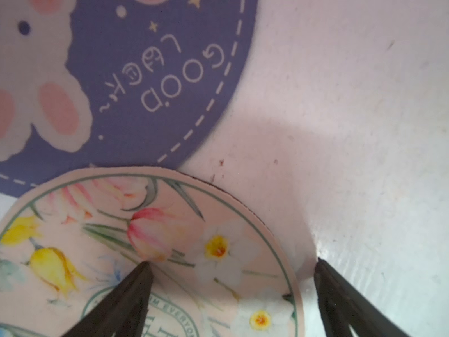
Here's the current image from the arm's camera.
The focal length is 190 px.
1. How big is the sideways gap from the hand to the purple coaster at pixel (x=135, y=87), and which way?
4.2 cm left or so.
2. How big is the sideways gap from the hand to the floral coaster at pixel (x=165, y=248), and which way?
3.3 cm left or so.
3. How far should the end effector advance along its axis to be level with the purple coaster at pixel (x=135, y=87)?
Roughly 2.7 cm.
